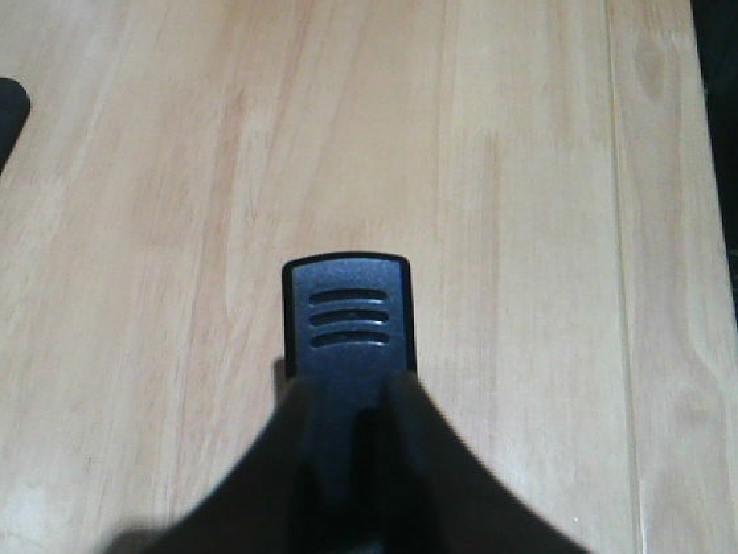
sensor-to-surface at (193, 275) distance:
0.25 m
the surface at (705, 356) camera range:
0.24 m
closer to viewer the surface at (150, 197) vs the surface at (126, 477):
the surface at (126, 477)
